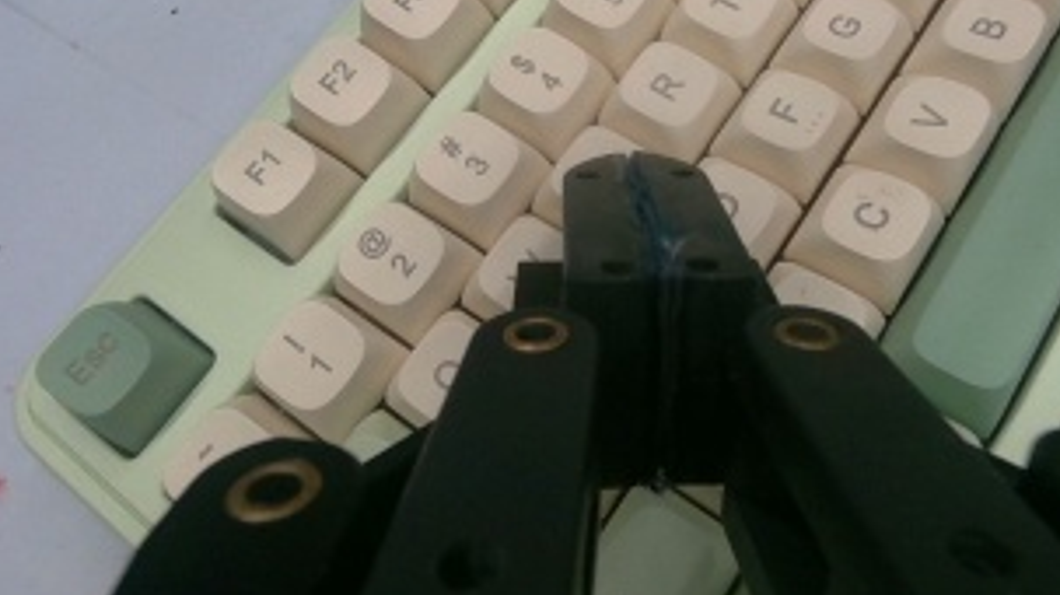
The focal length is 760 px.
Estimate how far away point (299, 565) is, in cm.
5.5
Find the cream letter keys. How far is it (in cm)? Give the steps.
Position in the image: (823, 113)
Edge pixels: (742, 104), (831, 159)
Apparent size = sqrt((831 - 742)^2 + (159 - 104)^2) = 105 px
True size: about 1.6 cm
Distance = focal length * true size / apparent size = 760 * 1.6 / 105 = 11.6 cm
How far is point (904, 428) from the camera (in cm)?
6.4
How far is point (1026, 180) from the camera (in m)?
0.108
